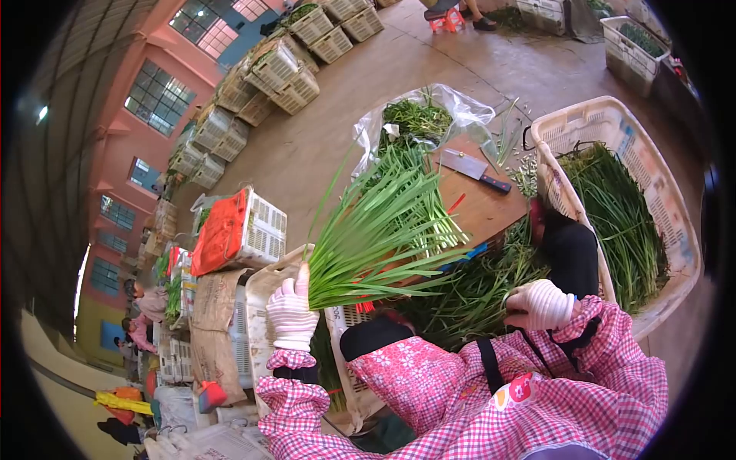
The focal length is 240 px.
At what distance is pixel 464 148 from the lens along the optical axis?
705 mm

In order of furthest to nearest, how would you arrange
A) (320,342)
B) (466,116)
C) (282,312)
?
(320,342) > (466,116) > (282,312)

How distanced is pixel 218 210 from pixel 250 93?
1840mm

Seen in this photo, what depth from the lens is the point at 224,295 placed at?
1.05 metres

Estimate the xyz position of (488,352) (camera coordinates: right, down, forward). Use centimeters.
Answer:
(29.1, 29.0, 42.2)

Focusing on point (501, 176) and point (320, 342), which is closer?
point (501, 176)

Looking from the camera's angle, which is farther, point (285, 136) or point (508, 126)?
point (285, 136)

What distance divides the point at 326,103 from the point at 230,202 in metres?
1.38

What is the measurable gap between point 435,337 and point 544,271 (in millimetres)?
385

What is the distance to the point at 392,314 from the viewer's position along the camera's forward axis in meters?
0.86

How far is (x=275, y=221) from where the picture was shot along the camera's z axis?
144.9 cm

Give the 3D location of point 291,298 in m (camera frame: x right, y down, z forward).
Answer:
(-0.113, 0.122, 0.366)

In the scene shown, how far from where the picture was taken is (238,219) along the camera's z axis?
1.17m

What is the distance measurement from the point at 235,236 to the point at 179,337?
6.599 ft

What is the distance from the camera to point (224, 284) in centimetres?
108.3

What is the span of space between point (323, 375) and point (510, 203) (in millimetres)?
933

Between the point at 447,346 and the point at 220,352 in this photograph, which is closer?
the point at 447,346

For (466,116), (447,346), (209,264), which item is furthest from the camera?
(209,264)

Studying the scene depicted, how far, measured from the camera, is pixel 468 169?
658mm

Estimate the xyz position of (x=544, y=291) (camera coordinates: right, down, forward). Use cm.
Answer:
(29.0, 10.5, 27.7)

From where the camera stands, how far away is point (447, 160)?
2.355 feet

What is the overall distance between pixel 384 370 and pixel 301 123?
2239 mm

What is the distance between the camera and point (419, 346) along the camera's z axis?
48.7 centimetres
